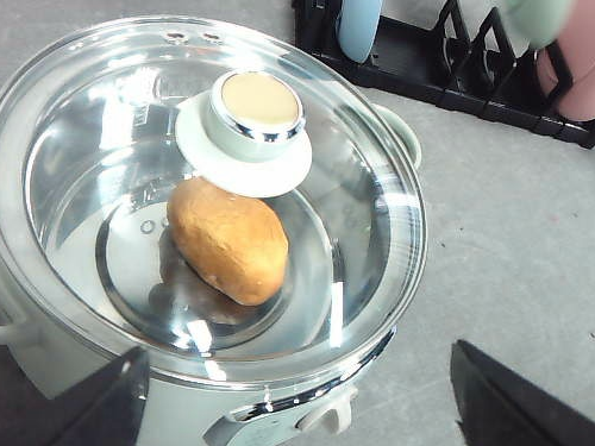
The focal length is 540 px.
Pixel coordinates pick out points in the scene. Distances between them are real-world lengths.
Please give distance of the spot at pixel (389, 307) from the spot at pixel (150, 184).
20.0 cm
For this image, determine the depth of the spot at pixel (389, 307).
29.7 cm
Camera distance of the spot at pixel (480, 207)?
57.0 cm
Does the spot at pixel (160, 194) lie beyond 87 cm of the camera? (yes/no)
No
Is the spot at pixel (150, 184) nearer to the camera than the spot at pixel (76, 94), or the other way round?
The spot at pixel (76, 94)
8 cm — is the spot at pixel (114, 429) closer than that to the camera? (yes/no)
No
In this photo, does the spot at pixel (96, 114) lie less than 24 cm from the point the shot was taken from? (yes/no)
No
